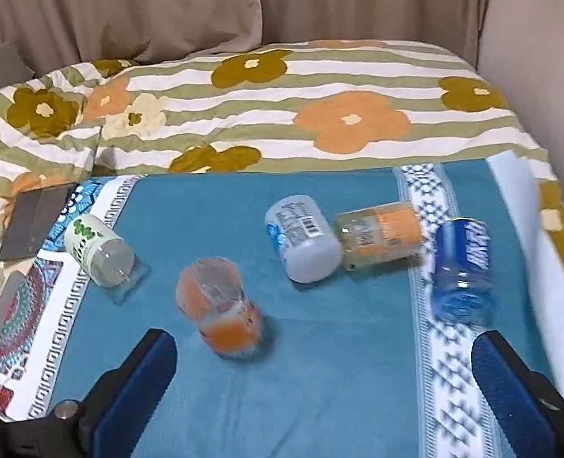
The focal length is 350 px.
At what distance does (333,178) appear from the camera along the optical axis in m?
0.469

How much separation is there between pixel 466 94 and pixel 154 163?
0.886 m

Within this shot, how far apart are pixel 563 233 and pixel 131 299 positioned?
2.200ft

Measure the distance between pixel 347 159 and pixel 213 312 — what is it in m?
0.584

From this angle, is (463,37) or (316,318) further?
(463,37)

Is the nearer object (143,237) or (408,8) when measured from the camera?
(143,237)

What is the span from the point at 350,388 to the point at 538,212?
272mm

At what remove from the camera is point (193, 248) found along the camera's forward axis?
1.375ft

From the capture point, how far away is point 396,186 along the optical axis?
44.1 centimetres

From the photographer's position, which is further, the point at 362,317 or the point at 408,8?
the point at 408,8

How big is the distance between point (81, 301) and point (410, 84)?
991 millimetres

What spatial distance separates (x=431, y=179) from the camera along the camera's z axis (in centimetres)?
43.8

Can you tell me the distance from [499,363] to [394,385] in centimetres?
22.4

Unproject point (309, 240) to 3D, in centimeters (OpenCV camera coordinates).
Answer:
(2.5, 1.1, 32.6)

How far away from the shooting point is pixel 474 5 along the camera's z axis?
3.401 ft

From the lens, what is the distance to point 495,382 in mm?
85

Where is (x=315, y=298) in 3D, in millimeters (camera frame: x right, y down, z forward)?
(33, 70, 351)

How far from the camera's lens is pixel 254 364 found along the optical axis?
31.5cm

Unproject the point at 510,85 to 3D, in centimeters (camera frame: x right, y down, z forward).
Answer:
(79.0, -51.9, 98.2)

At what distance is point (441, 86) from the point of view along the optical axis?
3.038ft

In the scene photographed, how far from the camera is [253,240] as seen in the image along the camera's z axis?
414 mm

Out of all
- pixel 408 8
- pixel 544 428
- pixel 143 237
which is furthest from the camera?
pixel 408 8

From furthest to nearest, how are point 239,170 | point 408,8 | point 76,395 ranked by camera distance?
point 408,8 > point 239,170 > point 76,395
